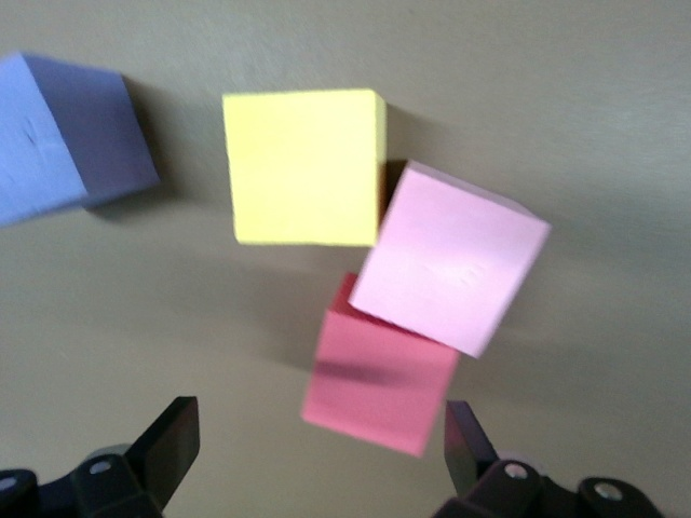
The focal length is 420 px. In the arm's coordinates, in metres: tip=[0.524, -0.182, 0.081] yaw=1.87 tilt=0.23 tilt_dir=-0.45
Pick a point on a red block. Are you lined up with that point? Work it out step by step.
Red block: at (378, 379)
Going straight down, the gripper lands at: (336, 381)
Error right in the picture ≈ 0.020 m
Error up in the picture ≈ 0.002 m
Picture right, in the arm's axes = (cos(yaw), sin(yaw)) = (cos(1.87), sin(1.87)) = (-0.295, 0.956)
Picture up, in the arm's axes = (-sin(yaw), cos(yaw)) = (-0.956, -0.295)
Move = error right · picture right + error up · picture up = 0.020 · (-0.295, 0.956) + 0.002 · (-0.956, -0.295) = (-0.008, 0.019) m
Target = tip + move = (0.524, -0.182) + (-0.008, 0.019) = (0.516, -0.163) m
Distance to move = √((-0.008)² + 0.019²) = 0.021 m
Lined up (within 0.02 m)? 0.021 ≥ 0.02, so no
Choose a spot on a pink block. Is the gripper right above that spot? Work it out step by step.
Pink block: at (450, 259)
Going straight down, the gripper lands at: (336, 381)
Error right in the picture ≈ 0.049 m
Error up in the picture ≈ 0.059 m
Picture right, in the arm's axes = (cos(yaw), sin(yaw)) = (cos(1.87), sin(1.87)) = (-0.295, 0.956)
Picture up, in the arm's axes = (-sin(yaw), cos(yaw)) = (-0.956, -0.295)
Move = error right · picture right + error up · picture up = 0.049 · (-0.295, 0.956) + 0.059 · (-0.956, -0.295) = (-0.071, 0.029) m
Target = tip + move = (0.524, -0.182) + (-0.071, 0.029) = (0.453, -0.153) m
Distance to move = √((-0.071)² + 0.029²) = 0.077 m
Lined up (within 0.02 m)? 0.077 ≥ 0.02, so no
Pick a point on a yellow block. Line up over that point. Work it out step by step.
Yellow block: at (307, 167)
Going straight down, the gripper lands at: (336, 381)
Error right in the picture ≈ -0.008 m
Error up in the picture ≈ 0.097 m
Picture right, in the arm's axes = (cos(yaw), sin(yaw)) = (cos(1.87), sin(1.87)) = (-0.295, 0.956)
Picture up, in the arm's axes = (-sin(yaw), cos(yaw)) = (-0.956, -0.295)
Move = error right · picture right + error up · picture up = -0.008 · (-0.295, 0.956) + 0.097 · (-0.956, -0.295) = (-0.090, -0.036) m
Target = tip + move = (0.524, -0.182) + (-0.090, -0.036) = (0.434, -0.218) m
Distance to move = √((-0.090)² + (-0.036)²) = 0.097 m
Lined up before moving (within 0.02 m)? 0.097 ≥ 0.02, so no
